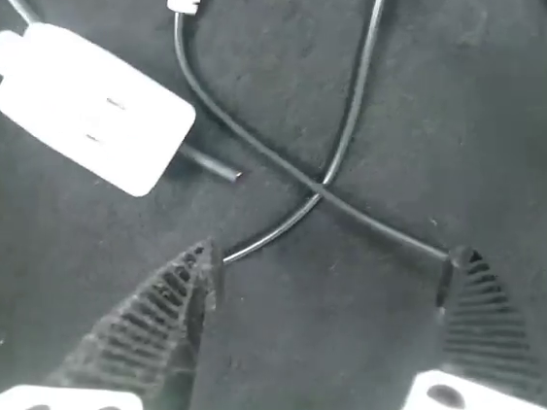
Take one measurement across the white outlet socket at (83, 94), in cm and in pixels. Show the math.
Physical size ≈ 3.3 cm
Endpoints: (51, 148), (109, 52)
Size in pixels = sqrt((109 - 51)^2 + (148 - 52)^2) = 112 px
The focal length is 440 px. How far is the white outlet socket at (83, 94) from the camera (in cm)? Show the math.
Distance = focal length * physical size / size in pixels = 440 * 3.3 / 112 = 13.0 cm
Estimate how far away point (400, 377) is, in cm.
18.1
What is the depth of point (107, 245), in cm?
16.0
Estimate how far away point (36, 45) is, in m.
0.127
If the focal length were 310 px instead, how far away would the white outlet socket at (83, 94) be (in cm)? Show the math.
Distance = focal length * physical size / size in pixels = 310 * 3.3 / 112 = 9.1 cm
